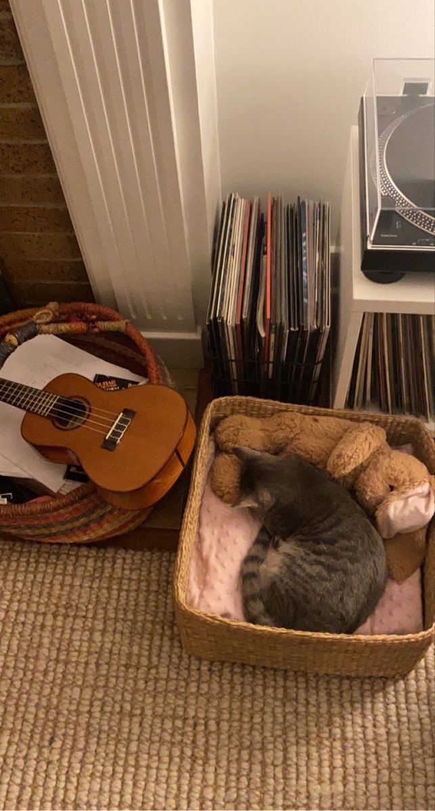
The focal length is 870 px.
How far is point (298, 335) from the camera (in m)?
1.26
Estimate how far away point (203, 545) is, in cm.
126.6
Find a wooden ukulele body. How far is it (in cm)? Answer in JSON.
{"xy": [136, 443], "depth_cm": 122.8}
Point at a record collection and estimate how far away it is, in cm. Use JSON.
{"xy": [270, 299], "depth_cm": 126.3}
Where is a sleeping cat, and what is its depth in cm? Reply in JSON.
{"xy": [307, 548], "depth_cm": 119.2}
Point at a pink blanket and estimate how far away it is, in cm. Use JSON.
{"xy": [231, 551], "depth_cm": 125.5}
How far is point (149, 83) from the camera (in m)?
1.09
